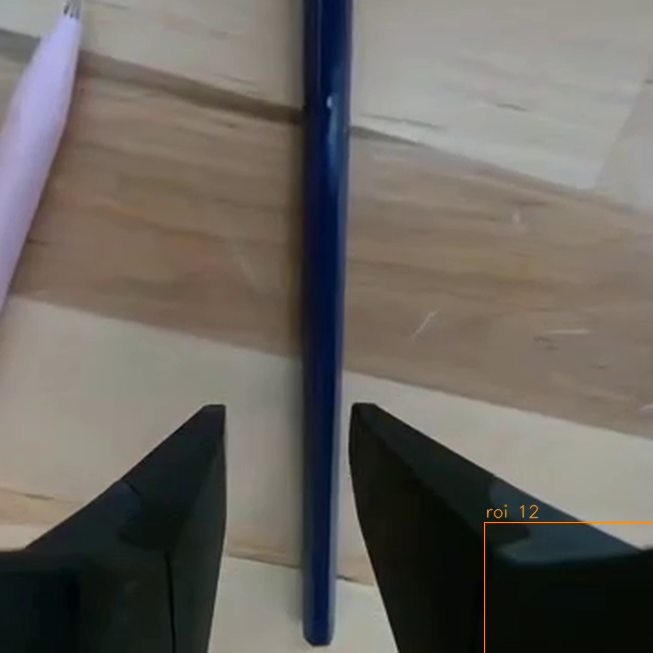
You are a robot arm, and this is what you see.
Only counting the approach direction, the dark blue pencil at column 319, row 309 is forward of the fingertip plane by 0.8 centimetres.
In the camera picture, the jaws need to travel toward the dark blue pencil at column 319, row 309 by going up.
